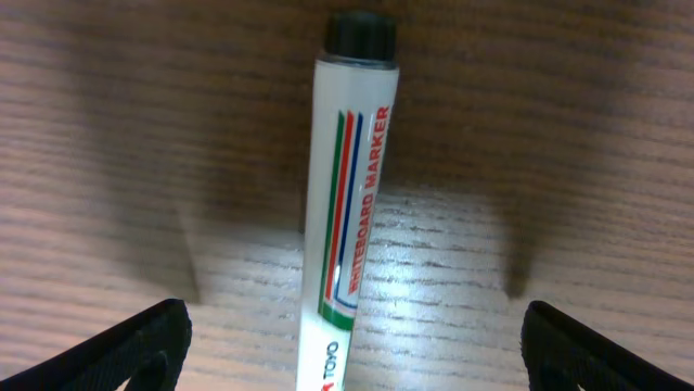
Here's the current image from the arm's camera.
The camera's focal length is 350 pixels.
### Compute the distance from the fingertips to the white marker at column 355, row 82. Measure in metres. Round it.
0.06

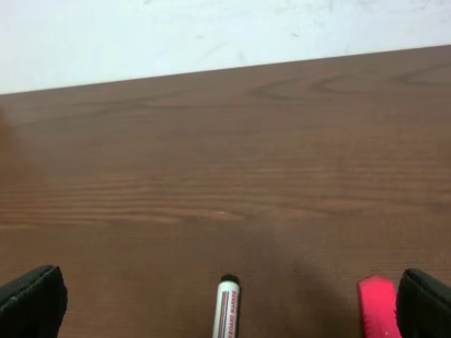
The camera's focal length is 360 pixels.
### Compute the distance from the fingertips to the white marker. Measure in metres. Round it.
0.16

